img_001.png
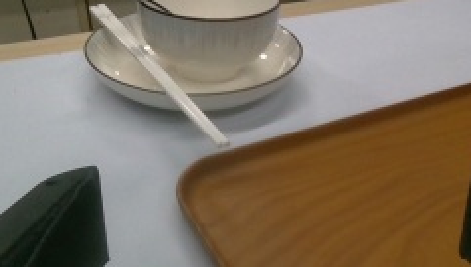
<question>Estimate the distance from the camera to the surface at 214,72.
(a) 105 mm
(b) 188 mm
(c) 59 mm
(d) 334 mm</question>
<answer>d</answer>
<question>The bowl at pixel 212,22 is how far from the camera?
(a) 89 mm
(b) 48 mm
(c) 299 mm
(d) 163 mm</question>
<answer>c</answer>
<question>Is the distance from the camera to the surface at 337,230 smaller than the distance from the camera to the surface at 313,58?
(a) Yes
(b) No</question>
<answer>a</answer>
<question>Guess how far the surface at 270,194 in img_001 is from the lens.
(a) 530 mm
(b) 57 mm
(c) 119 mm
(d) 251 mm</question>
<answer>d</answer>
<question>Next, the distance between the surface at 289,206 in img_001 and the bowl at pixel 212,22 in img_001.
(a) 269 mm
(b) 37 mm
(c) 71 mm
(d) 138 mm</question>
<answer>d</answer>
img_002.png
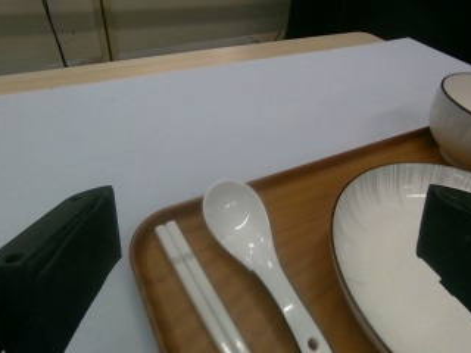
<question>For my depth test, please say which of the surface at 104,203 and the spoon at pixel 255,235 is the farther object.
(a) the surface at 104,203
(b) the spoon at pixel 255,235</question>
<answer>b</answer>
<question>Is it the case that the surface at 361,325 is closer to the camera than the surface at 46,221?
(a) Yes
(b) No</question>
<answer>b</answer>
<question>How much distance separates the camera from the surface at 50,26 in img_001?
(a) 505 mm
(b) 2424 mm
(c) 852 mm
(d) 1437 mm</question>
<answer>d</answer>
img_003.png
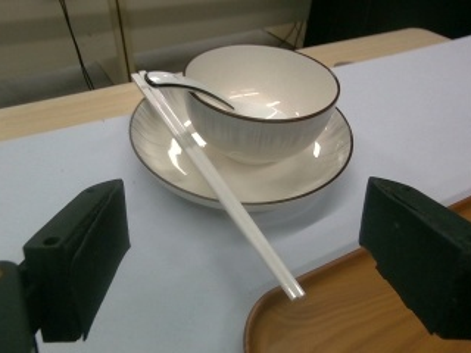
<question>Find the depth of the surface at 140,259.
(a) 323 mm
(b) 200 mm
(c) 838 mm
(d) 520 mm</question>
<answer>b</answer>
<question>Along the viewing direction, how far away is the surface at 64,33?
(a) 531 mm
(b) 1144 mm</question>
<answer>b</answer>
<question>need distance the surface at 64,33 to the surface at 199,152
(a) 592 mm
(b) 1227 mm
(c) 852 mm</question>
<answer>b</answer>
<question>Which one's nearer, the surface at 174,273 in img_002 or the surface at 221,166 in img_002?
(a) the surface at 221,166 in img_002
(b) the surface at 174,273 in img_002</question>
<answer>b</answer>
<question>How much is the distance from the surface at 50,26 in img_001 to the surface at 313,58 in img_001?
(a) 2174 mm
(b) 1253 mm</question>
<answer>b</answer>
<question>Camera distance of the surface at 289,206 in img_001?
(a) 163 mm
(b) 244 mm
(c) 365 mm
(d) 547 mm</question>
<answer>b</answer>
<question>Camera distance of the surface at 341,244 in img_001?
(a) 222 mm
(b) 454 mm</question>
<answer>a</answer>
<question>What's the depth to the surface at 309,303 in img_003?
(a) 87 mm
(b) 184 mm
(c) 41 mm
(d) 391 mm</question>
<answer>b</answer>
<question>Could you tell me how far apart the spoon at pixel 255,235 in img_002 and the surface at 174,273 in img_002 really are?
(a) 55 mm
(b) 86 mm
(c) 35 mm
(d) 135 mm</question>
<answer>a</answer>
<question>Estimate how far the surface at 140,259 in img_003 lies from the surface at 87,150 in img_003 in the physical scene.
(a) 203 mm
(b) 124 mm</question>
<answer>b</answer>
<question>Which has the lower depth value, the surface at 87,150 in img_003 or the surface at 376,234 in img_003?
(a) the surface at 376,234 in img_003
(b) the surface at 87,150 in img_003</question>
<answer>a</answer>
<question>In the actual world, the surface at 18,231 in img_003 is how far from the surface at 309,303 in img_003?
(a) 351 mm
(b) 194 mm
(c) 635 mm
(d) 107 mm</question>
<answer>b</answer>
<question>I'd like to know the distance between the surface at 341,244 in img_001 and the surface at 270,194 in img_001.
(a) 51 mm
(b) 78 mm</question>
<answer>a</answer>
